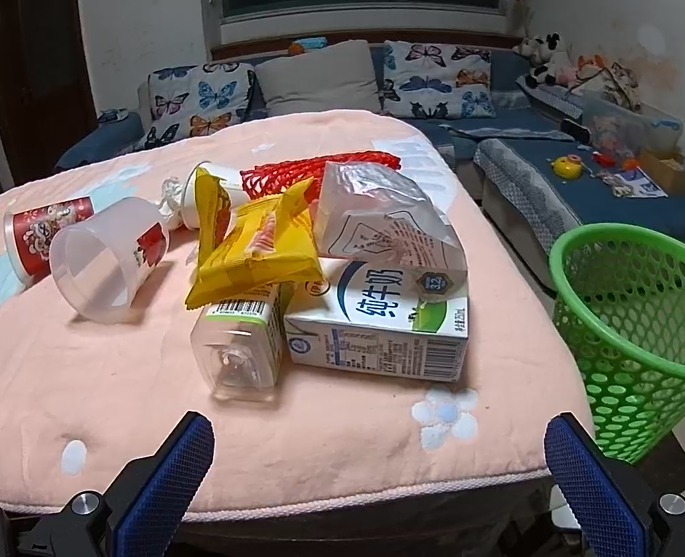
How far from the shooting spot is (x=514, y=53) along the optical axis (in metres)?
2.001

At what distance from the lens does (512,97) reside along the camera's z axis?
2030 millimetres

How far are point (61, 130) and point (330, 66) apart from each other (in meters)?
1.761

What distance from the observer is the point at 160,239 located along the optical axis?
0.344 metres

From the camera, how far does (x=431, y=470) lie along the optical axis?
197 mm

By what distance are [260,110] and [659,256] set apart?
2.014m

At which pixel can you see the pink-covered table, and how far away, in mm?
[310,443], 208 mm

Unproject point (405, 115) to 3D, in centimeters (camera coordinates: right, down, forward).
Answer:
(30.5, -82.3, 193.4)

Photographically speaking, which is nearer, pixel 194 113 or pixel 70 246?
pixel 70 246

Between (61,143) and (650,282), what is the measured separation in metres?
2.944

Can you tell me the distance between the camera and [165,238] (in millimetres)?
352

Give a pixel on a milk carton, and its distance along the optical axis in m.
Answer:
[380, 330], 0.225 m

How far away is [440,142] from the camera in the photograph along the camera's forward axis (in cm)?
163.6

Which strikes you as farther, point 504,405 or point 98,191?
point 98,191

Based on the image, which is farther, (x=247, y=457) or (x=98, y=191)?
(x=98, y=191)

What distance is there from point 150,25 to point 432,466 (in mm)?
2522

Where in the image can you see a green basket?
(652, 330)

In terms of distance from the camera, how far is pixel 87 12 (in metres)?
1.684

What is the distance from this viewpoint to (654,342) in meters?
0.454

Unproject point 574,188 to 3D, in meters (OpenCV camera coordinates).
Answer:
(0.759, -0.311, 1.178)
